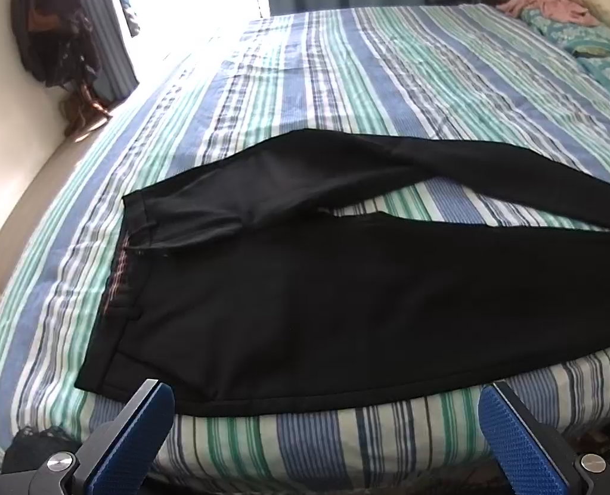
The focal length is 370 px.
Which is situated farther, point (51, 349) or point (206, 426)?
point (51, 349)

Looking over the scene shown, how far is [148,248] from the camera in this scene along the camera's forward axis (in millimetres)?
443

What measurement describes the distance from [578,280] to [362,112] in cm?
49.3

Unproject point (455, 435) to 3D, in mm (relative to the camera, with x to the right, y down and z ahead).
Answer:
(127, 159, 265)

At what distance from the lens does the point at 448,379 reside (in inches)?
11.20

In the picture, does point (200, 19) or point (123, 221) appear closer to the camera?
point (123, 221)

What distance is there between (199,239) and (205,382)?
0.192 m

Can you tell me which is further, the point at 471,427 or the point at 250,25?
the point at 250,25

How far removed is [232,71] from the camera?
970 mm

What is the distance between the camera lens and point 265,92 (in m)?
0.812

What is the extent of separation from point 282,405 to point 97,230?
17.20 inches

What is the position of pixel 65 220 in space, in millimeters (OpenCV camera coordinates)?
(-447, -59, 582)

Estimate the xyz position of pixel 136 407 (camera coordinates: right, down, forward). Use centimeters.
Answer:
(-4.8, 4.3, 8.8)

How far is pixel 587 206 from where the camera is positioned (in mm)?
420

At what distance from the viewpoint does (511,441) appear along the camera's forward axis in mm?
79

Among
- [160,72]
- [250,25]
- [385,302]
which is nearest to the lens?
[385,302]

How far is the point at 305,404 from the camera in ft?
0.952

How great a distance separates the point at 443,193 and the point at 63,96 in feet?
9.088

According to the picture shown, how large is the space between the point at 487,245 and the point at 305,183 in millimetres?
249

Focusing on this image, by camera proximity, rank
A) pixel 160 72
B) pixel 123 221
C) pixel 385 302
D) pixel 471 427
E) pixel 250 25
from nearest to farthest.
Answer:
pixel 471 427, pixel 385 302, pixel 123 221, pixel 160 72, pixel 250 25

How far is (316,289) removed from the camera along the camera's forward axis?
1.208 feet

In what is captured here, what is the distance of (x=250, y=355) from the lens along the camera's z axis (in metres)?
0.326

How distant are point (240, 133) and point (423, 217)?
401 millimetres
